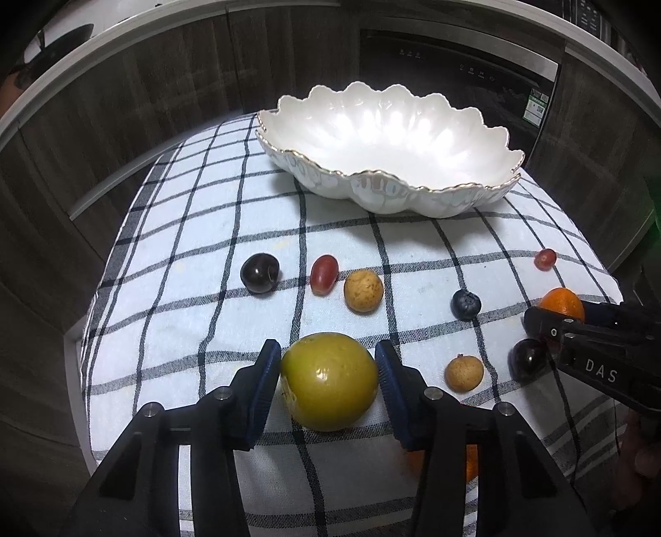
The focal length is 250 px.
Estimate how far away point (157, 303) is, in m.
0.169
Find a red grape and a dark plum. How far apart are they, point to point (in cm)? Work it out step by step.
Red grape: pixel (324, 275), depth: about 16.9 cm
Dark plum: pixel (259, 274), depth: about 16.3 cm
Difference in the image plane: about 4.3 cm
Depth difference = 16.9 - 16.3 = 0.6 cm
Distance = sqrt(difference in the image plane^2 + depth difference^2) = sqrt(4.3^2 + 0.6^2) = 4.3 cm
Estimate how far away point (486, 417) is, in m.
0.061
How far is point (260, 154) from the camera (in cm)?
29.1
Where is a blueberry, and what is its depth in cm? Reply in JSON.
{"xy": [466, 305], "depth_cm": 15.1}
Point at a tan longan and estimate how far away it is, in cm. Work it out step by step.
Position in the image: (364, 290)
Edge pixels: (363, 269), (363, 313)
Size in the image = 313 - 269 = 44 px
Physical size: about 2.7 cm
Depth = focal length * physical size / size in the image = 250 * 2.7 / 44 = 15.3 cm
